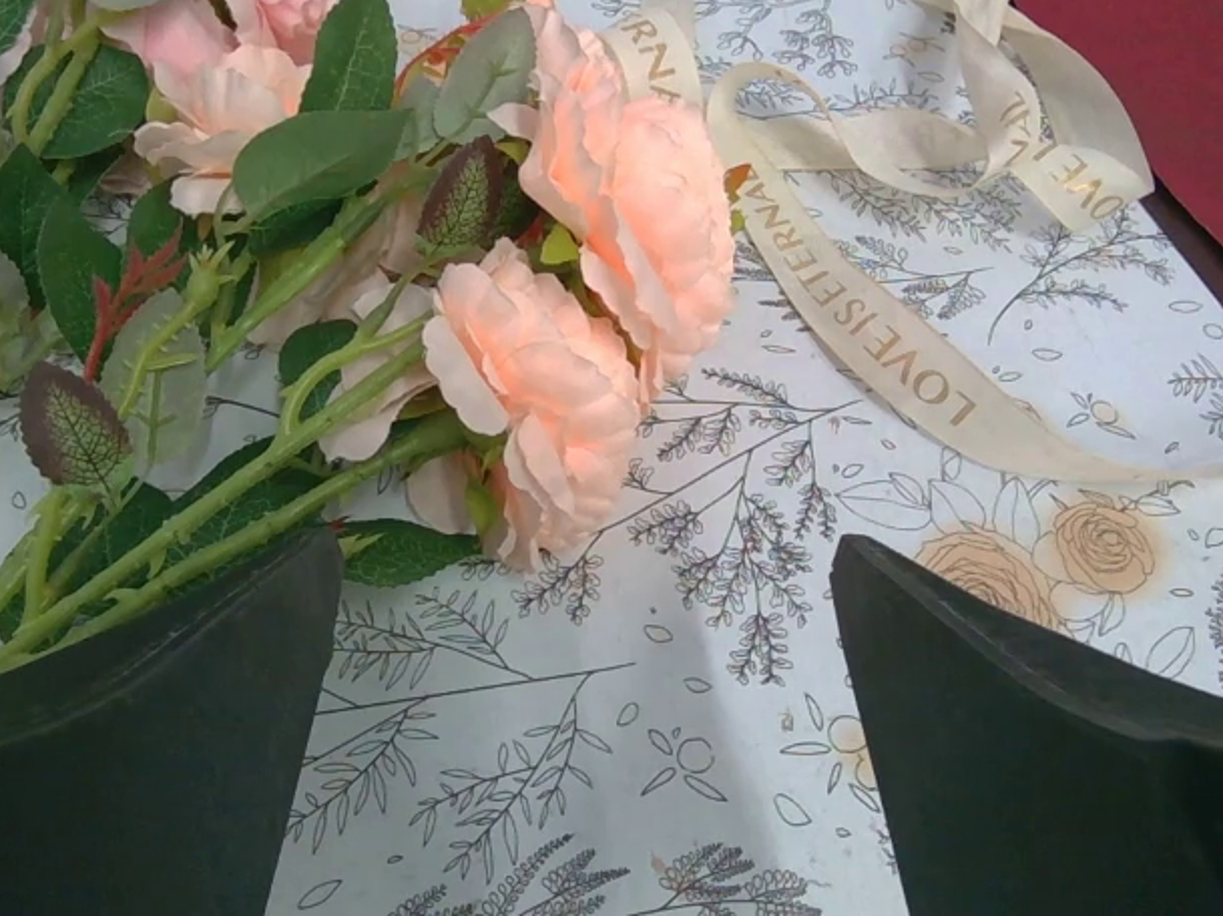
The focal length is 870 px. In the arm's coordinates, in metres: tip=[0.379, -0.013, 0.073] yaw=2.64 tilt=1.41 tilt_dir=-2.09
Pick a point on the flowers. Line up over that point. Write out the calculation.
Flowers: pixel (553, 334)
Where the gripper would land: (574, 661)
Error right in the image ≈ -0.009 m
Error up in the image ≈ 0.049 m
Image right, in the arm's axes = (cos(yaw), sin(yaw)) = (cos(2.64), sin(2.64)) = (-0.877, 0.481)
Image up, in the arm's axes = (-sin(yaw), cos(yaw)) = (-0.481, -0.877)
Move = error right × image right + error up × image up = -0.009 × (-0.877, 0.481) + 0.049 × (-0.481, -0.877) = (-0.016, -0.047) m
Goal = tip + move = (0.379, -0.013) + (-0.016, -0.047) = (0.363, -0.060) m
Length of the move = √((-0.016)² + (-0.047)²) = 0.050 m
Lined up already (within 0.02 m)? 0.050 ≥ 0.02, so no
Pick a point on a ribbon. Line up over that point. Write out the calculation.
Ribbon: pixel (894, 334)
Where the gripper would land: (574, 661)
Error right in the image ≈ 0.094 m
Error up in the image ≈ 0.101 m
Image right, in the arm's axes = (cos(yaw), sin(yaw)) = (cos(2.64), sin(2.64)) = (-0.877, 0.481)
Image up, in the arm's axes = (-sin(yaw), cos(yaw)) = (-0.481, -0.877)
Move = error right × image right + error up × image up = 0.094 × (-0.877, 0.481) + 0.101 × (-0.481, -0.877) = (-0.131, -0.043) m
Goal = tip + move = (0.379, -0.013) + (-0.131, -0.043) = (0.248, -0.056) m
Length of the move = √((-0.131)² + (-0.043)²) = 0.138 m
Lined up already (within 0.02 m)? 0.138 ≥ 0.02, so no
